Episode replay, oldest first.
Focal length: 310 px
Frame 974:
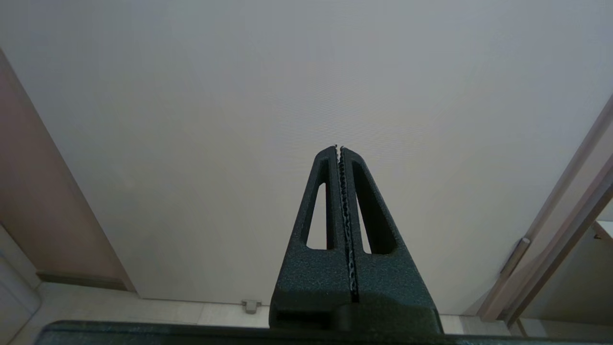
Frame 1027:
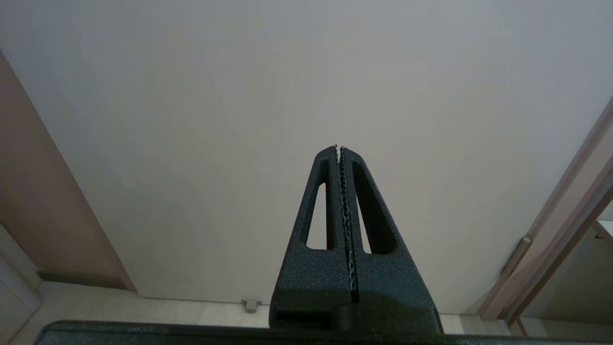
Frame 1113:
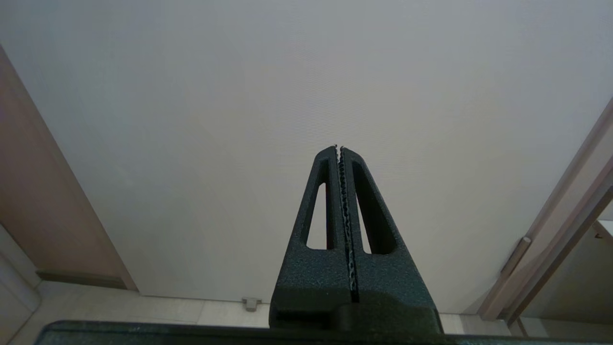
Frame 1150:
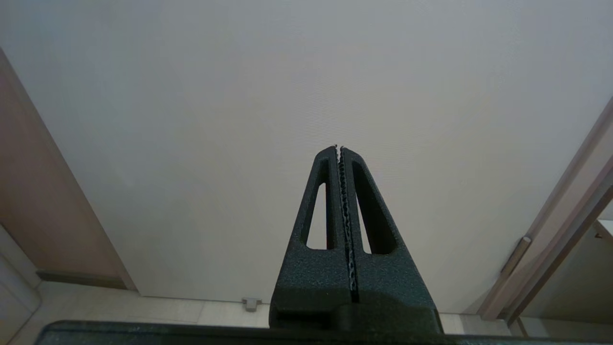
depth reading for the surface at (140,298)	33.8 in
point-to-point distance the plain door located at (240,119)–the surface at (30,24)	12.5 in
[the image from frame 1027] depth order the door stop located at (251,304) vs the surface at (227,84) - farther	the door stop located at (251,304)
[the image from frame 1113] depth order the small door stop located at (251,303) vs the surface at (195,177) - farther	the small door stop located at (251,303)
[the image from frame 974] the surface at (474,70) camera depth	16.6 in
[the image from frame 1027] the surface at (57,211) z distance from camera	28.8 in
